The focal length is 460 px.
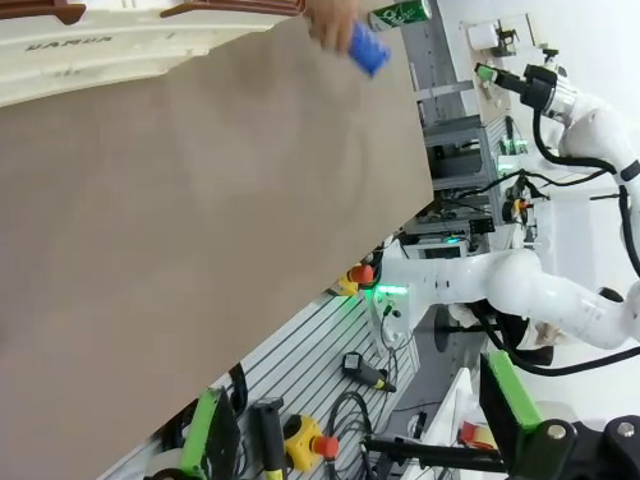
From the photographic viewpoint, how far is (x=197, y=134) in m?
0.542

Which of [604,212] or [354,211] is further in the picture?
[604,212]

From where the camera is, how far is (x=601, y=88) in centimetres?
372.5

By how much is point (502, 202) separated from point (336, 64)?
2.231 meters

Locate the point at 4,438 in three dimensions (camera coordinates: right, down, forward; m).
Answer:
(-0.277, 0.173, 0.313)

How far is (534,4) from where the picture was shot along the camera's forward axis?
12.384 feet

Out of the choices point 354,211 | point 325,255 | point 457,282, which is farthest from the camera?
point 457,282

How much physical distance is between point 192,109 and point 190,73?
0.153 ft

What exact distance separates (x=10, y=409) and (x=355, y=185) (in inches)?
26.78

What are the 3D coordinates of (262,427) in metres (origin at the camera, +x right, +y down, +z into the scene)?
(-0.098, 0.313, 0.730)

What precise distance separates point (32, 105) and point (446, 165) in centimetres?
303.3

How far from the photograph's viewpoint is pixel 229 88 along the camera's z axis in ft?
1.932

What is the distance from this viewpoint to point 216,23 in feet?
1.101

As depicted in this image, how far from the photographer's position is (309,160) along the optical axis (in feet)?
2.430

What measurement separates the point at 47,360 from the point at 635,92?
479.8 centimetres

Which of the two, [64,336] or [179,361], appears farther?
[179,361]

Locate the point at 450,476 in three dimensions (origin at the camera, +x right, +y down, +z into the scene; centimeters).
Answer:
(39.3, 72.7, 125.6)

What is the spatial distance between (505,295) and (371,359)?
0.367 meters

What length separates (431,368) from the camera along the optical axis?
3463 mm

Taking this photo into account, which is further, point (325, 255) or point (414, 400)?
point (414, 400)

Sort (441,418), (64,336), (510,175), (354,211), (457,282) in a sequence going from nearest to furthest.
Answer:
(64,336)
(354,211)
(457,282)
(441,418)
(510,175)

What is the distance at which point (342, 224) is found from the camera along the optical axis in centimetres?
81.5

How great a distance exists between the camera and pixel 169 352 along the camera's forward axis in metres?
0.485
